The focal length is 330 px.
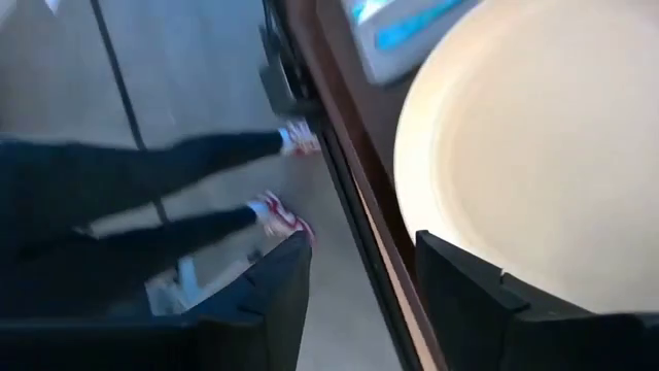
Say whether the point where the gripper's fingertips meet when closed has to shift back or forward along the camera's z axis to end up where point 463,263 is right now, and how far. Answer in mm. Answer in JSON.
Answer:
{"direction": "back", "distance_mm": 29}

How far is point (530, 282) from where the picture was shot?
25.5cm

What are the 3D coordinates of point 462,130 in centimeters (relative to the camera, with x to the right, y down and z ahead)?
(10.2, -4.5, 26.6)

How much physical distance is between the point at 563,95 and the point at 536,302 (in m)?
0.23

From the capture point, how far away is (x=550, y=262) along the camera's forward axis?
24.8 cm

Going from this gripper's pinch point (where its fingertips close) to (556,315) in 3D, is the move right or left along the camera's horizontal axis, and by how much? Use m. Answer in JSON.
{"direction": "right", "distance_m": 0.027}

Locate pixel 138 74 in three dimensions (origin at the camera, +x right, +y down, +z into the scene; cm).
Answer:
(-108.2, -61.4, 182.2)

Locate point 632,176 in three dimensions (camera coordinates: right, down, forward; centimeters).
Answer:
(19.7, -0.6, 21.9)

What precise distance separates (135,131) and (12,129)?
1.68 m

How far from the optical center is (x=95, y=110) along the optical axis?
6.804ft

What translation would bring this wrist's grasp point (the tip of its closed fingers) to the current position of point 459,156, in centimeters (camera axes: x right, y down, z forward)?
(9.0, -4.3, 16.1)

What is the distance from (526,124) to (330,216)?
1.06 m

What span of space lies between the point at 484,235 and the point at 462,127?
0.290 feet

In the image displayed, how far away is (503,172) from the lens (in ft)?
0.84

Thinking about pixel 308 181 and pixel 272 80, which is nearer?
pixel 272 80

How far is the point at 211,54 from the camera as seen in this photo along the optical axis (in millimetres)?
1543

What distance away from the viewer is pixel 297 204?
1.35 meters

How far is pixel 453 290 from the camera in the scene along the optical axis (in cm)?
7.9

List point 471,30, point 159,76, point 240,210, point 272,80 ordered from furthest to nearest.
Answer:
point 159,76 > point 240,210 > point 272,80 > point 471,30

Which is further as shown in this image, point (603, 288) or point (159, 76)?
point (159, 76)

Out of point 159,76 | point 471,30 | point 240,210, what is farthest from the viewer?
point 159,76

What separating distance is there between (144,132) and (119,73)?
1.295 feet

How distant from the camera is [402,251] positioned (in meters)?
0.29

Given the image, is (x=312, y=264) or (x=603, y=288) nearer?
(x=603, y=288)

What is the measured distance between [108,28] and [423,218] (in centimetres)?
234.1

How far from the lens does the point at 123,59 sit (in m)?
1.88

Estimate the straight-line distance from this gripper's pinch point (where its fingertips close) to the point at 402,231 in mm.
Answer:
190
